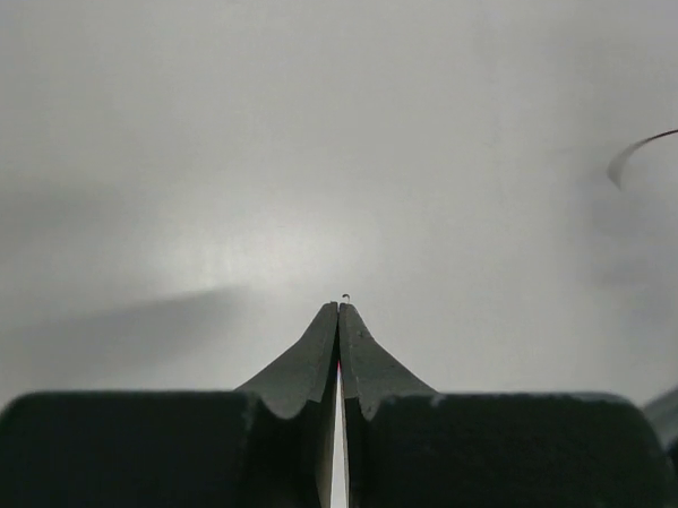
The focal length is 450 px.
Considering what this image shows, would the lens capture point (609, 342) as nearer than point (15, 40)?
No

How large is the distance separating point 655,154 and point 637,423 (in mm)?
449

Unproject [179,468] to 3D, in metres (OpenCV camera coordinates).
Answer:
(-0.011, 0.015, 0.030)

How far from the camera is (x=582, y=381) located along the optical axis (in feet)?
1.097

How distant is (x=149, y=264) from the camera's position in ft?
0.655

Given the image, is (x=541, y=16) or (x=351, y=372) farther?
(x=541, y=16)

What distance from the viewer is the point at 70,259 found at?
7.32 inches

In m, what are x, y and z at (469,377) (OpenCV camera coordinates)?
(0.084, 0.079, 0.282)

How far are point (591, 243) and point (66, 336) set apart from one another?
35.1 centimetres

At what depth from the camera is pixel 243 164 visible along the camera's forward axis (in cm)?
22.0

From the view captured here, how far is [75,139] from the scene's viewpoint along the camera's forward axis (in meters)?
0.188

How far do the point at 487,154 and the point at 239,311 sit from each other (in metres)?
0.191

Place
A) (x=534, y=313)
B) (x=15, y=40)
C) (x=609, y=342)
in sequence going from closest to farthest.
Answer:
1. (x=15, y=40)
2. (x=534, y=313)
3. (x=609, y=342)

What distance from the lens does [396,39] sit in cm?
26.4

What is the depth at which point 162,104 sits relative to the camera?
0.204 meters

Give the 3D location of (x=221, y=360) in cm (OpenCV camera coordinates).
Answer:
(-5.7, 5.1, 21.3)

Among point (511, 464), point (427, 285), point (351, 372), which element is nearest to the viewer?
point (511, 464)

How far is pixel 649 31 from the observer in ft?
1.266

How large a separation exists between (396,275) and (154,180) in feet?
0.454

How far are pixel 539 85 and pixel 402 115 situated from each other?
0.419ft

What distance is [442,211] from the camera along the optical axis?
275mm

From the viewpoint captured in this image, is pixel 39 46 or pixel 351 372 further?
pixel 39 46

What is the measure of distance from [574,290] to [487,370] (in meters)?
0.103
